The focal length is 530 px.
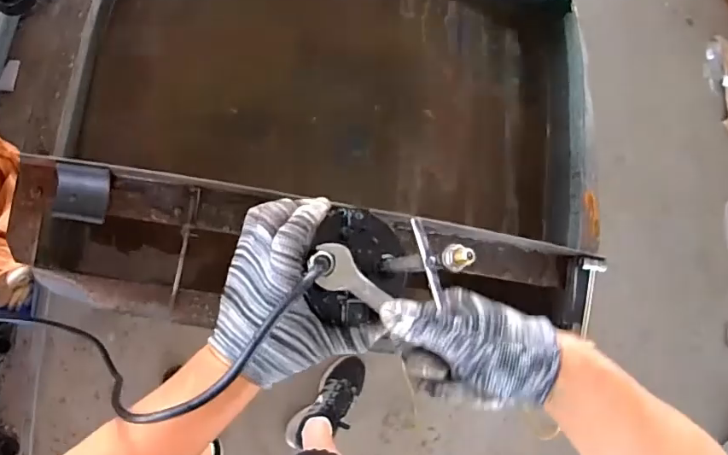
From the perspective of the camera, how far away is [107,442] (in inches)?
12.57

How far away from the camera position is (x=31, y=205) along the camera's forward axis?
1.595 ft

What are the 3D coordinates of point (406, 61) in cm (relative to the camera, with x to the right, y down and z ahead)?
(7.5, -25.8, 80.1)

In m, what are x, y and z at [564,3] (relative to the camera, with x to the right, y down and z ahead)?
(0.359, -0.371, 0.789)

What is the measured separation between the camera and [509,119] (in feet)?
2.752

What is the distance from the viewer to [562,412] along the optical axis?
35.1 centimetres

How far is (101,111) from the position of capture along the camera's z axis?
2.269ft

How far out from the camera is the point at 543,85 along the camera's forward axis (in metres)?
0.821

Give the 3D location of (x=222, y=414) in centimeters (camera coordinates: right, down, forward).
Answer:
(-10.5, 14.5, 37.7)

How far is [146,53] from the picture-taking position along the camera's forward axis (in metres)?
0.709

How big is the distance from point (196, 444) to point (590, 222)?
61.2cm

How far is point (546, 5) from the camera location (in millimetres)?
803

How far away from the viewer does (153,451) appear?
33.2 centimetres
